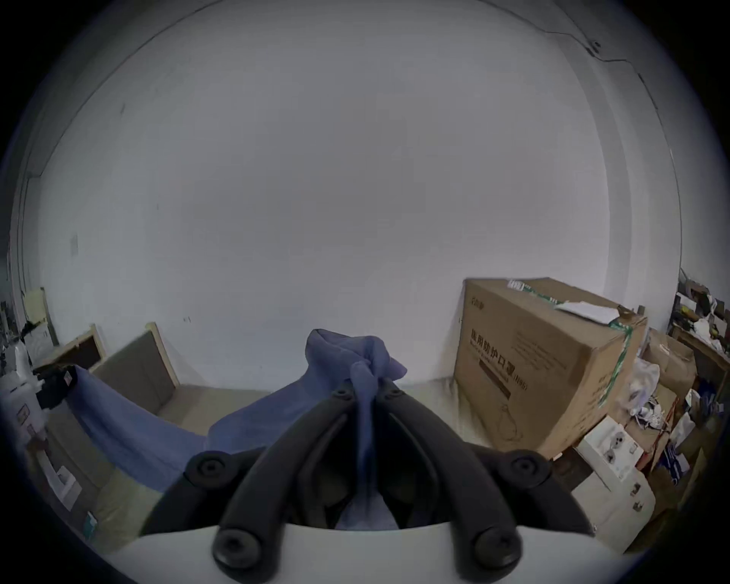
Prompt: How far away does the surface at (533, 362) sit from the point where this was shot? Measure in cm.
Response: 44 cm

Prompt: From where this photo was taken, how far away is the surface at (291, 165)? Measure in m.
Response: 0.65 m

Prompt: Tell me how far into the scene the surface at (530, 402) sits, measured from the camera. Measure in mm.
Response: 430 mm

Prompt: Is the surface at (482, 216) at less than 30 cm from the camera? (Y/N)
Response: N

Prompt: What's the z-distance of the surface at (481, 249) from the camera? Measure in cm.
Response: 79 cm

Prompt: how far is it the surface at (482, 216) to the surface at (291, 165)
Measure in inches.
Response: 29 in

